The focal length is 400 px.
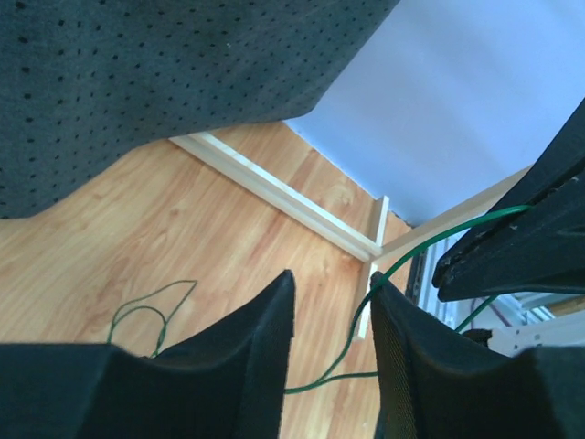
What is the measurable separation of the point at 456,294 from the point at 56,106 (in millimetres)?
296

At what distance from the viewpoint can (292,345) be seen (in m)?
0.501

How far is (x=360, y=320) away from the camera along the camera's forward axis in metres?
0.545

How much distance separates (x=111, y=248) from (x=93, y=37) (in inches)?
8.90

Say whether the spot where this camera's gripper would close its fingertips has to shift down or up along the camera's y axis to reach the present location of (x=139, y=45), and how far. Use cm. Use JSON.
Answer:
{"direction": "up", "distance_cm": 15.8}

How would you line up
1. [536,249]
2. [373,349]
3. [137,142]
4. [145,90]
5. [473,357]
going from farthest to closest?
[373,349] > [137,142] > [145,90] > [536,249] > [473,357]

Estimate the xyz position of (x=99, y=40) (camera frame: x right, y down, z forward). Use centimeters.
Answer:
(-13.7, -12.8, 29.6)

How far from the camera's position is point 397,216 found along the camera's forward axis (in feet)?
2.440

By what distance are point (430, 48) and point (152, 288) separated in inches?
19.14

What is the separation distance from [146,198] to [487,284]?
442mm

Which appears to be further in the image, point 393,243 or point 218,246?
point 393,243

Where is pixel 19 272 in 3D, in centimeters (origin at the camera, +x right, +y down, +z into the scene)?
(-25.2, 4.9, 38.9)

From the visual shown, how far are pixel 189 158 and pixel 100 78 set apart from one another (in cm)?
21.6

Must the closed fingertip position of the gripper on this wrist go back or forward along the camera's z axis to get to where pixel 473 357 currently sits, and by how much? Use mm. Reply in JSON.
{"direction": "back", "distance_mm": 82}

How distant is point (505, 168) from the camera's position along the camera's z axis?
2.099 feet

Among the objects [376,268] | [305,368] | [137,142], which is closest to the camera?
[137,142]

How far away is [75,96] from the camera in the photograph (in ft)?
0.998

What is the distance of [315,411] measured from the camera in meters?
0.477

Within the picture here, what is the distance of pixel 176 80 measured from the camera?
387 mm

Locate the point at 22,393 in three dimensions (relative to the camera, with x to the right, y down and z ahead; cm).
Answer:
(-2.2, 1.4, 3.4)

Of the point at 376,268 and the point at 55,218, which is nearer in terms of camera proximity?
the point at 55,218

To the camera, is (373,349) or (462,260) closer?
(462,260)

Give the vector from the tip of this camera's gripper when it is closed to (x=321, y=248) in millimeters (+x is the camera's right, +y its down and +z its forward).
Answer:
(30, 23, 446)

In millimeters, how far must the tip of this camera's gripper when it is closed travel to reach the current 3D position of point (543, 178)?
78

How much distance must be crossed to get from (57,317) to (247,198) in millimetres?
265

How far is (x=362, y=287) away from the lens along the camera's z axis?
59.1 centimetres

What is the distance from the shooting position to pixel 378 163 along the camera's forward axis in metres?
0.708
